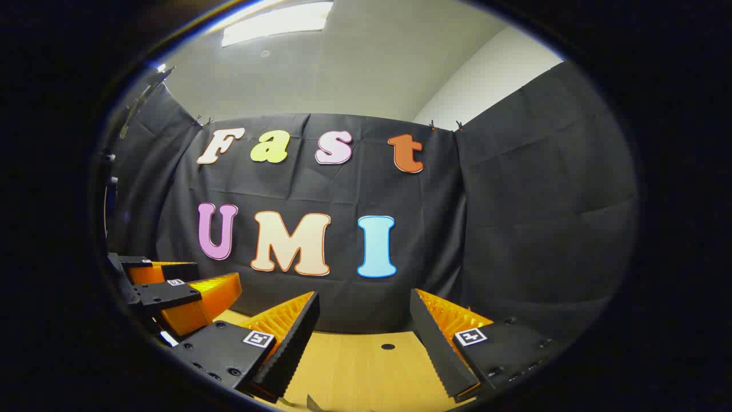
[request] Along the viewing direction, how far away is the spot at pixel 261,187?
[reply] roughly 0.758 meters
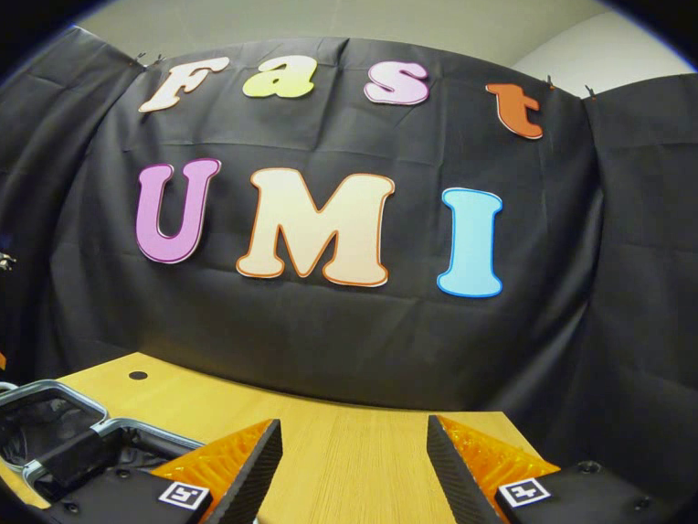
[request] Along the viewing direction, how far away is the spot at pixel 335,457?
[reply] roughly 0.431 meters
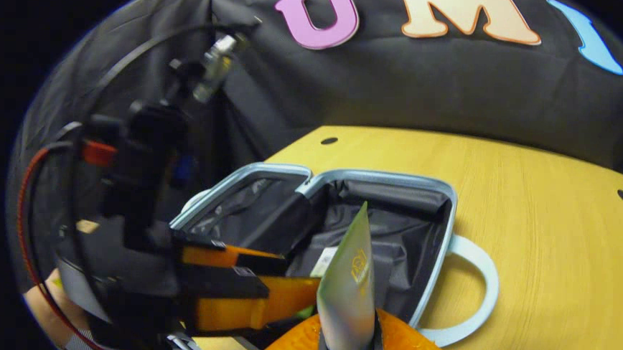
[request] Along the viewing direction, how far away is the spot at pixel 514,92?
[reply] roughly 0.366 meters
